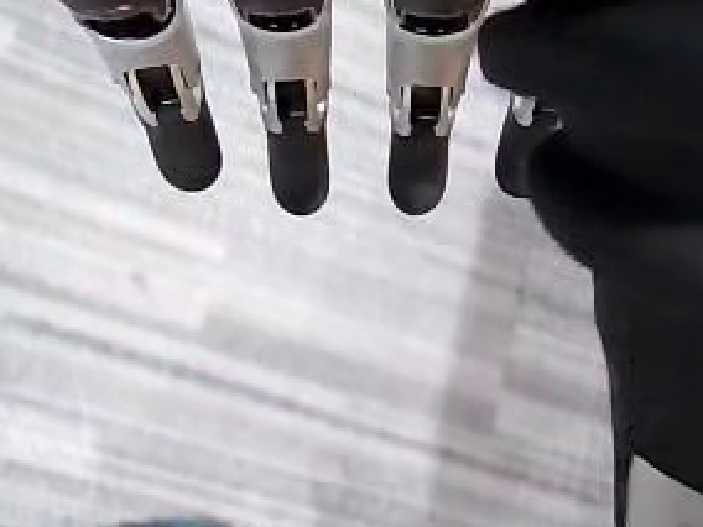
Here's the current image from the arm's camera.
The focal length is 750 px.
camera to pixel (550, 466) distance pls Answer: 68.3 cm.
How long would a straight line from pixel (382, 392) to pixel (134, 451) be? Answer: 21.5 cm.
What's the depth of pixel (176, 382) in this frame? Answer: 60.8 cm.
How far away does pixel (382, 392) sit from the point where this was shot? Answer: 65.5 cm.
At what distance from the camera does pixel (553, 283) appear? Answer: 74.4 cm.
please estimate depth for pixel (501, 397) Answer: 68.9 cm.
I want to know how far pixel (553, 283) is from pixel (550, 466). Answer: 18.2 cm.
Camera distance of pixel (132, 491)? Answer: 57.2 cm.
